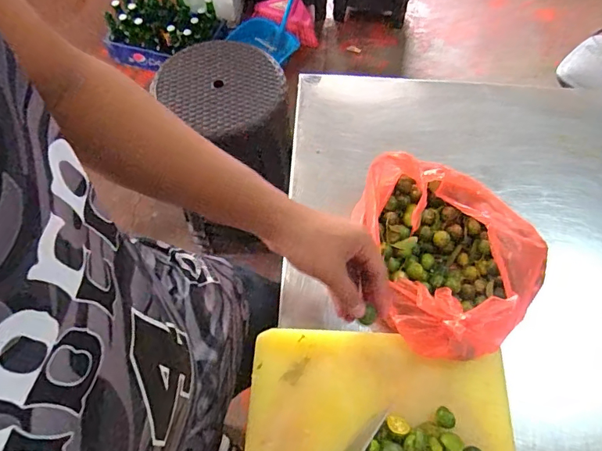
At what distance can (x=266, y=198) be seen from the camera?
44.2cm

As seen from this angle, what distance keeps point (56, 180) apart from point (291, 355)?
15.50 inches

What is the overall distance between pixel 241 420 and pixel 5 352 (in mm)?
1158

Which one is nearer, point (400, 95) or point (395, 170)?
point (395, 170)

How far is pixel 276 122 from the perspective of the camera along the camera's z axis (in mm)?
1057

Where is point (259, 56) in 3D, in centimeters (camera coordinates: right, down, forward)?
(-9.9, -41.7, 108.4)

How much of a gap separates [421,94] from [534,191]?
25.0 centimetres

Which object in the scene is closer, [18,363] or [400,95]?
[18,363]

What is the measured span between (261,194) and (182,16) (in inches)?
62.07

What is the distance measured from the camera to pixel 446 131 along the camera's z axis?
0.735 metres

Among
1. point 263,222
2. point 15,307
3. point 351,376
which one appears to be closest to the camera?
point 15,307

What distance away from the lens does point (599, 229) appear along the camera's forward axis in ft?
2.071

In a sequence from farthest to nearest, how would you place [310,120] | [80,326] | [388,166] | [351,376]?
[310,120] > [388,166] > [351,376] > [80,326]

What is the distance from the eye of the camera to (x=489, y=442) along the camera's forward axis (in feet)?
1.700

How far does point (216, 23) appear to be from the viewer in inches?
74.66

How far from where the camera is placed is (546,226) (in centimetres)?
64.9

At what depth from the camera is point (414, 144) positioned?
0.725 metres

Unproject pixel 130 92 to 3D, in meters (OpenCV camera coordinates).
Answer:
(-0.155, -0.124, 0.420)

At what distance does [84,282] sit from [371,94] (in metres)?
0.633

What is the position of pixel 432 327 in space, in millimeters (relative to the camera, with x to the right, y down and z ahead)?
(158, 118, 539)

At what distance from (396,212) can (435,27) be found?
1653 mm

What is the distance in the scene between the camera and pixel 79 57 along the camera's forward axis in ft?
1.320

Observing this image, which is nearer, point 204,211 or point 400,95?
point 204,211
